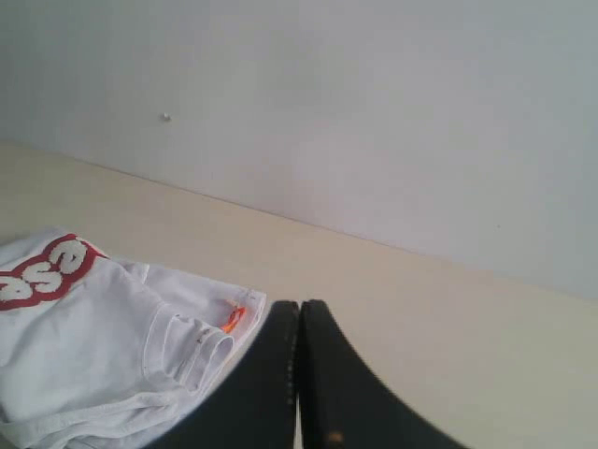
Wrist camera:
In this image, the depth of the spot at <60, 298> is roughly 19.7 inches.
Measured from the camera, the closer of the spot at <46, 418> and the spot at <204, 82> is the spot at <46, 418>.
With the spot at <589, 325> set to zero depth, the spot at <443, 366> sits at -3.9 inches.
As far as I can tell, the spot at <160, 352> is 18.2 inches from the camera.
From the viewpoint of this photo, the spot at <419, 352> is 21.2 inches away.
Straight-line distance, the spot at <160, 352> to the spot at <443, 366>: 12.2 inches.
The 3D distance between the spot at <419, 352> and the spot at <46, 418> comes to 15.0 inches.
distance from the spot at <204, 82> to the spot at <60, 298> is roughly 15.1 inches
